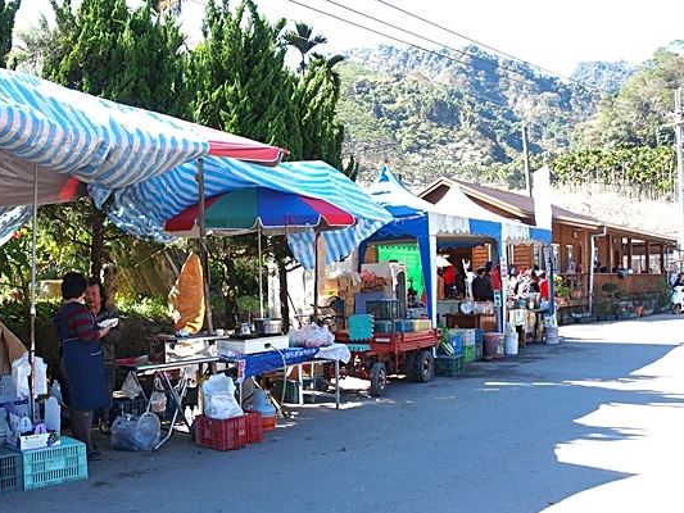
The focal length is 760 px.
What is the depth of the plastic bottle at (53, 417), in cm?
706.6
